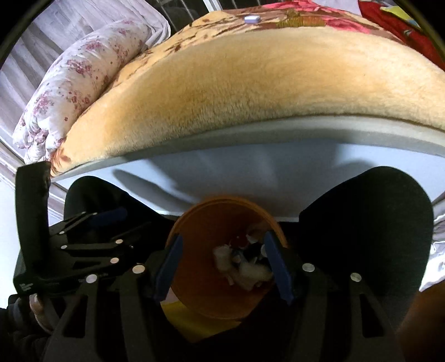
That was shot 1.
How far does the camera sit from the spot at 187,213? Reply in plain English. Measured from the camera, the spot at 187,213 is 346 mm away.
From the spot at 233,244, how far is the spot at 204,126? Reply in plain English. From the spot at 233,244 to the spot at 204,126 it is 406 mm.
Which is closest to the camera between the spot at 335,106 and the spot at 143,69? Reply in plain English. Checking the spot at 335,106 against the spot at 143,69, the one with less depth is the spot at 335,106.
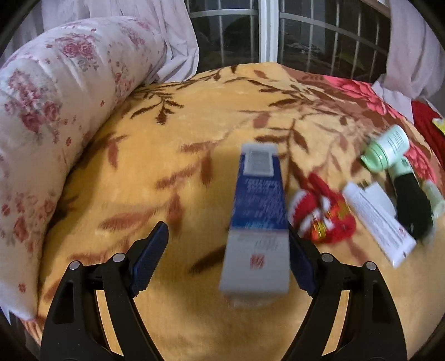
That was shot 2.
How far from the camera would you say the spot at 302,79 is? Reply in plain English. In this image, the depth of the spot at 302,79 is roughly 390 mm.
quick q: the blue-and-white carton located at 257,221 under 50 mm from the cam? No.
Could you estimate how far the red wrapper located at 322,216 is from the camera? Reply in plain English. The red wrapper located at 322,216 appears at a camera distance of 110 mm.
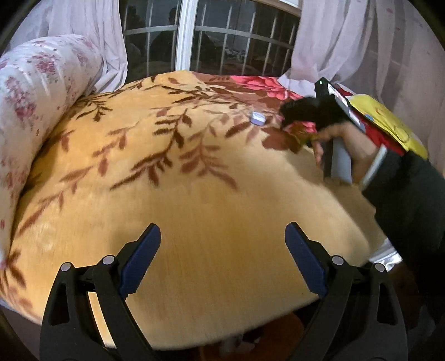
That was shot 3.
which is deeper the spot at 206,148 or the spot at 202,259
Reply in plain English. Of the two, the spot at 206,148 and the spot at 202,259, the farther is the spot at 206,148.
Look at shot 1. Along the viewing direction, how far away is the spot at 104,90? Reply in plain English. The camera sees the spot at 104,90 at a depth of 396 mm.
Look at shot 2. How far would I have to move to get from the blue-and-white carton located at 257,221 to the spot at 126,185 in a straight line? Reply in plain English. The segment joining the blue-and-white carton located at 257,221 and the spot at 126,185 has a length of 161 mm.
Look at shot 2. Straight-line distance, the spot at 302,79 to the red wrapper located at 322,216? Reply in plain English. The estimated distance from the red wrapper located at 322,216 to the spot at 302,79 is 449 mm.
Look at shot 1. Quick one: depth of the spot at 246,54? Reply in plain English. The camera is separated from the spot at 246,54 by 97 mm.
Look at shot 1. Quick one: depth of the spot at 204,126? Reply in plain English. The distance from the camera to the spot at 204,126 is 144 mm.
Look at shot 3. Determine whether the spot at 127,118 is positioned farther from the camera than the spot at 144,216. Yes.
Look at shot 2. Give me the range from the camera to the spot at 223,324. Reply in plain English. Looking through the camera, the spot at 223,324 is about 82 mm away.
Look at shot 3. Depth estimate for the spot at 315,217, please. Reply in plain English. The estimated depth of the spot at 315,217 from the camera is 176 mm.
